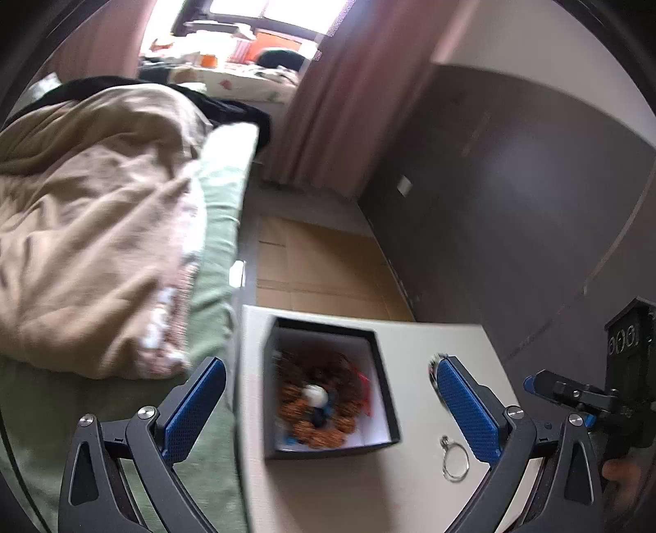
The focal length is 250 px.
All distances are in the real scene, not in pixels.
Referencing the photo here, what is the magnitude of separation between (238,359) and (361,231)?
4.387 ft

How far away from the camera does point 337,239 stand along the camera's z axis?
1335mm

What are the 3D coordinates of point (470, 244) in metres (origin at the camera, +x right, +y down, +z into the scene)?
(0.548, -0.160, 0.868)

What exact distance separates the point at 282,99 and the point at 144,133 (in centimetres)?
121.8

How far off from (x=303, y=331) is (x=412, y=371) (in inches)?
6.72

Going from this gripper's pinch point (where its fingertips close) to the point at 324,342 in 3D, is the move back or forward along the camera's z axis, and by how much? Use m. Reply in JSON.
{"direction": "forward", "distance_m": 0.109}

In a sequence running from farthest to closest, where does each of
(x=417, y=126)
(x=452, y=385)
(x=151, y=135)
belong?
(x=417, y=126) > (x=151, y=135) > (x=452, y=385)

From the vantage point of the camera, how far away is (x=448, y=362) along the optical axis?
3.89 inches

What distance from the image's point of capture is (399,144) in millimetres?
1346

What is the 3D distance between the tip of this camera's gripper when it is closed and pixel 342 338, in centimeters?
11.5

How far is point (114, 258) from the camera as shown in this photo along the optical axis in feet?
0.605

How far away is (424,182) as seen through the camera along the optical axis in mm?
1139

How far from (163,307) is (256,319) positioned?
0.348ft

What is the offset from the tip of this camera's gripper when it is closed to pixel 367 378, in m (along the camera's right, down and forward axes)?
(0.037, 0.056, 0.103)

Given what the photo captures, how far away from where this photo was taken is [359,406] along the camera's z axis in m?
0.224

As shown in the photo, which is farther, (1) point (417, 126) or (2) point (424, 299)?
(1) point (417, 126)

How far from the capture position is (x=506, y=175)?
0.708 meters

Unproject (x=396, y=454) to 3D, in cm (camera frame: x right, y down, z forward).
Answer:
(7.0, 18.0, 21.8)

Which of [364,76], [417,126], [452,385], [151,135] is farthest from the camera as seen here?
[417,126]

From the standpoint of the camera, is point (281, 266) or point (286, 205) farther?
point (286, 205)

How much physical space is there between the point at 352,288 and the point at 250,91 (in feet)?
4.195

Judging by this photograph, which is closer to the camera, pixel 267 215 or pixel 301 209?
pixel 267 215

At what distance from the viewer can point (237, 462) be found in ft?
0.565

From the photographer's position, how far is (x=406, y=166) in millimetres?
1274

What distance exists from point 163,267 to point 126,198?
4.61 inches

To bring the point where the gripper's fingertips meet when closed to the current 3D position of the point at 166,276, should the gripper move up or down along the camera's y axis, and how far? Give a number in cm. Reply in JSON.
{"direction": "up", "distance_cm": 4.3}

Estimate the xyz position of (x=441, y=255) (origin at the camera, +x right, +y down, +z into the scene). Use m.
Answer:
(0.481, -0.129, 1.011)
